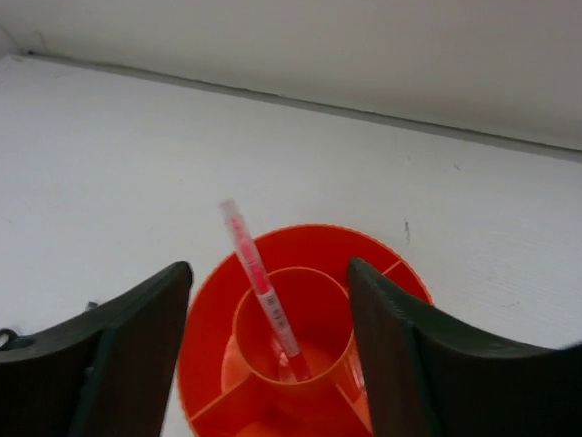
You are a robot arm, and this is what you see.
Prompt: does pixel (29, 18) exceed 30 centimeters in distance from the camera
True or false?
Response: True.

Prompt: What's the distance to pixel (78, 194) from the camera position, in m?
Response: 0.470 meters.

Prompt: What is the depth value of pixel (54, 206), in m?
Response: 0.466 meters.

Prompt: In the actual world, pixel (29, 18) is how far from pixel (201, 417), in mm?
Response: 762 millimeters.

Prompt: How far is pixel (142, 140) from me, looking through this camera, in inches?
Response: 19.8 inches.

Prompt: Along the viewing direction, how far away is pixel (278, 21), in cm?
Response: 41.7 centimeters.

